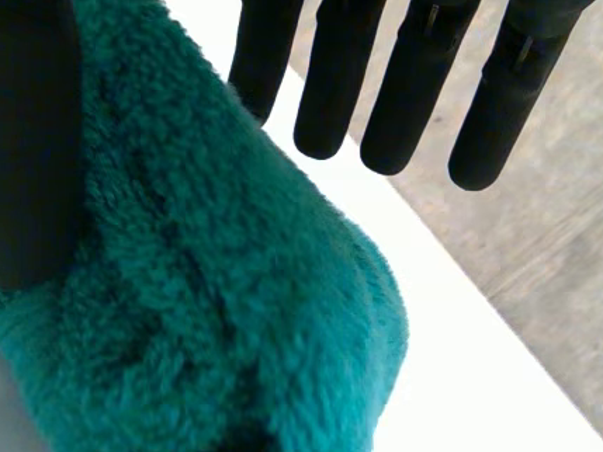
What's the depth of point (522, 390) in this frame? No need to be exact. 18 inches.
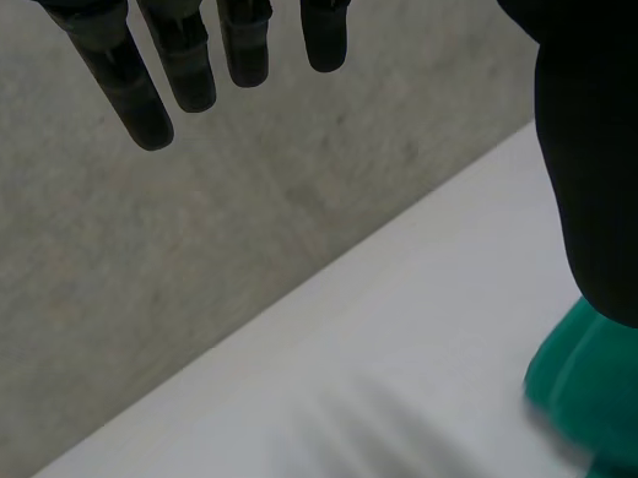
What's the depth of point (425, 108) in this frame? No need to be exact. 29 inches.
